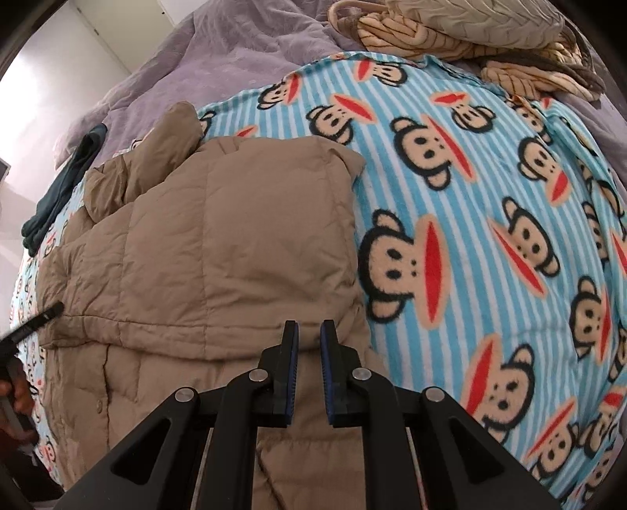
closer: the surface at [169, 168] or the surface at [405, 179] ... The surface at [405, 179]
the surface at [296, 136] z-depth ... 0.24 m
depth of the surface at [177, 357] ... 0.15 m
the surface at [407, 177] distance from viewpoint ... 0.18 m
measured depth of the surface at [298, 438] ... 0.12 m
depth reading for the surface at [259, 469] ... 0.12 m
